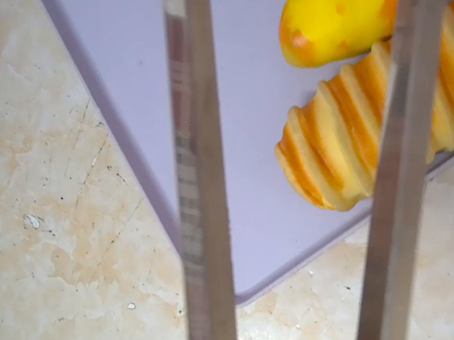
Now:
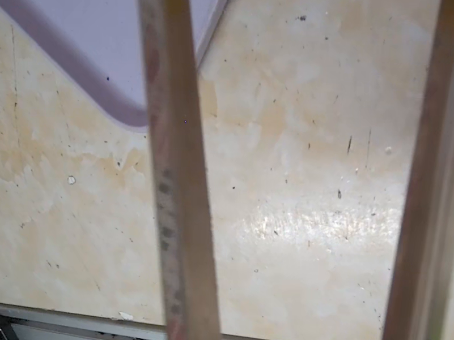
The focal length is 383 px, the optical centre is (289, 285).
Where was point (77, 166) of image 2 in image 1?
[142, 299]
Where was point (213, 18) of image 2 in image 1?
[293, 265]
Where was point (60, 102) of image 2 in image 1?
[152, 256]
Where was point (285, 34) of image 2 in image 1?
[335, 291]
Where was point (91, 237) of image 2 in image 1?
out of view
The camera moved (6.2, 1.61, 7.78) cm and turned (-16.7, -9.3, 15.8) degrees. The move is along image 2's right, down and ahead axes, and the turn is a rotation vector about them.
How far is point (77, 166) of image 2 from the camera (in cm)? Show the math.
In image 1: (142, 299)
Lens distortion: small, but non-square pixels can throw off triangulation
Depth by eye ≈ 24.6 cm
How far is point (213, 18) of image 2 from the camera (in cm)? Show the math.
In image 1: (293, 265)
Lens distortion: small, but non-square pixels can throw off triangulation
Depth by eye ≈ 16.3 cm
